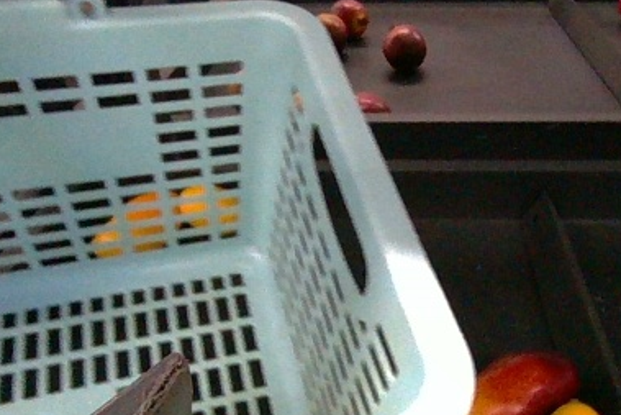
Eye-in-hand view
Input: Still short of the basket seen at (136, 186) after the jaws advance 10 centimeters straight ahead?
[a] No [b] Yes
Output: [b] Yes
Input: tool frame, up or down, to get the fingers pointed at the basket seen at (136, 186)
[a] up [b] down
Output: [b] down
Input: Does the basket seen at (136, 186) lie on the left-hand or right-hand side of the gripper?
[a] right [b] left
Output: [b] left
